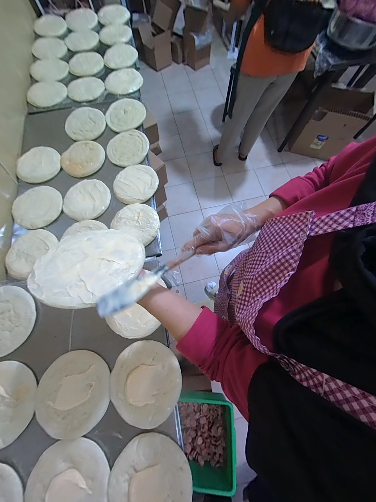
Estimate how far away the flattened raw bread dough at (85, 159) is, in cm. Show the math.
Edges: (60, 159), (105, 159)
True span ≈ 21.3 cm
Apparent span = 105 − 60 = 45 px
Focal length ≈ 170 px
Distance = focal length × true span / apparent span = 170 × 21.3 / 45 = 80.5 cm
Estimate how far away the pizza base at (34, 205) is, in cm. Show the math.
Edges: (12, 207), (62, 207)
True span ≈ 22.1 cm
Apparent span = 62 − 12 = 50 px
Distance = focal length × true span / apparent span = 170 × 22.1 / 50 = 75.1 cm
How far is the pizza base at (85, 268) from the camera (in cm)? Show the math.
Edges: (38, 300), (130, 235)
True span ≈ 22.0 cm
Apparent span = √((130 − 38)² + (300 − 235)²) = 113 px
Distance = focal length × true span / apparent span = 170 × 22.0 / 113 = 33.1 cm
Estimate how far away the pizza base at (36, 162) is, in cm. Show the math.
Edges: (16, 165), (60, 165)
True span ≈ 20.9 cm
Apparent span = 60 − 16 = 44 px
Distance = focal length × true span / apparent span = 170 × 20.9 / 44 = 80.7 cm
